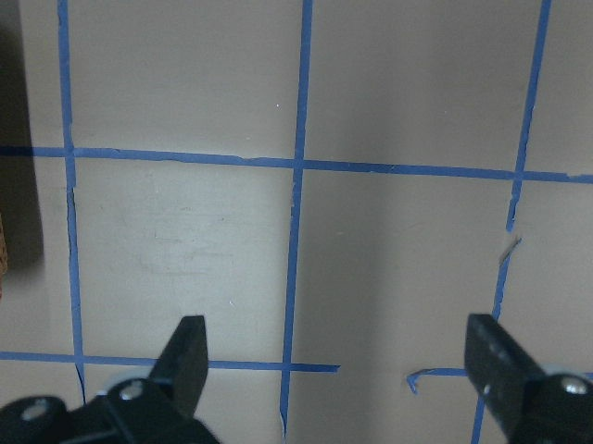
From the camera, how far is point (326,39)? Roughly 44.3 cm.
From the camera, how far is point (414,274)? Roughly 48.0 cm.
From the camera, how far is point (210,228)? Roughly 46.7 cm.
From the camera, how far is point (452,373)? Roughly 49.6 cm.
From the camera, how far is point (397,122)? Roughly 45.7 cm.
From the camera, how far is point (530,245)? Roughly 48.0 cm.
